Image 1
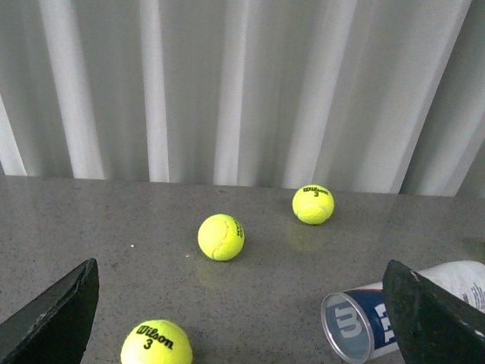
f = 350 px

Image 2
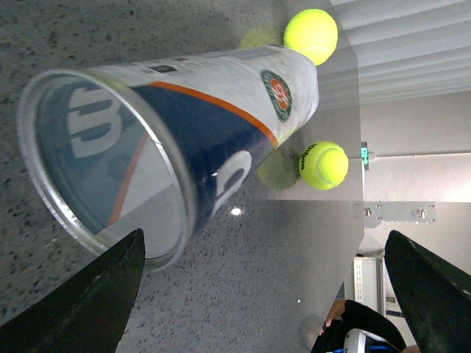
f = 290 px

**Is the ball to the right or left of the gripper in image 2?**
right

